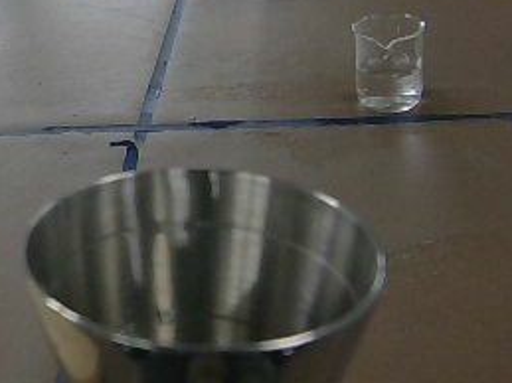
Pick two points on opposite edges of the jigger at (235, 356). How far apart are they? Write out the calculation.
Actual size ≈ 6.0 cm
Opposite edges: (56, 356), (348, 356)
Size in pixels = 348 - 56 = 292 px
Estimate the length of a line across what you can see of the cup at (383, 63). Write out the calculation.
Actual size ≈ 4.5 cm
Opposite edges: (356, 63), (422, 63)
Size in pixels = 422 - 356 = 66 px
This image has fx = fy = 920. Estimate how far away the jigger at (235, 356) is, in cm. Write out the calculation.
Distance from the camera = focal length * actual size / size in pixels = 920 * 6.0 / 292 = 18.9 cm
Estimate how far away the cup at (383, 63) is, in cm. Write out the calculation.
Distance from the camera = focal length * actual size / size in pixels = 920 * 4.5 / 66 = 62.7 cm
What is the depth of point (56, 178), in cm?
63.8
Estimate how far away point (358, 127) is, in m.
0.65
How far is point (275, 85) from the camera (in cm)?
72.1
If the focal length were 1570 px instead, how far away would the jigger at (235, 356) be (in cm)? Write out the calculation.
Distance from the camera = focal length * actual size / size in pixels = 1570 * 6.0 / 292 = 32.3 cm
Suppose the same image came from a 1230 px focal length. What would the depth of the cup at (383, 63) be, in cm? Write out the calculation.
Distance from the camera = focal length * actual size / size in pixels = 1230 * 4.5 / 66 = 83.9 cm
